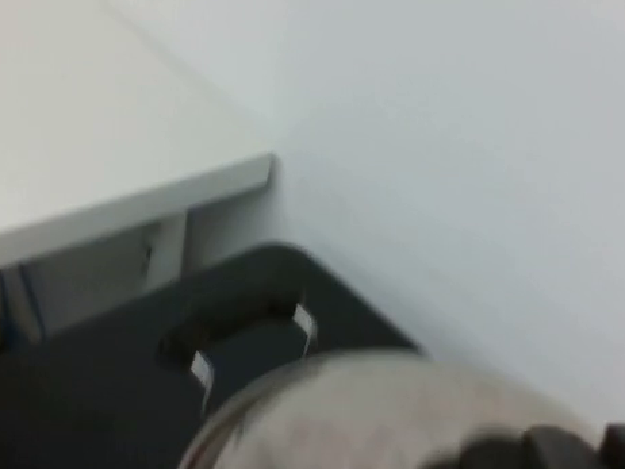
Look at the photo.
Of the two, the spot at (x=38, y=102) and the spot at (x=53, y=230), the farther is the spot at (x=38, y=102).
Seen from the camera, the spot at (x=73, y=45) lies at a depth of 0.681m.
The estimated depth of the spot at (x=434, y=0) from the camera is 0.479m.
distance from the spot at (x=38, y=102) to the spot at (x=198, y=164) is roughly 0.132m
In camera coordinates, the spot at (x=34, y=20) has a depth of 0.693m.
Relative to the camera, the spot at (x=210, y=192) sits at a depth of 0.611m.
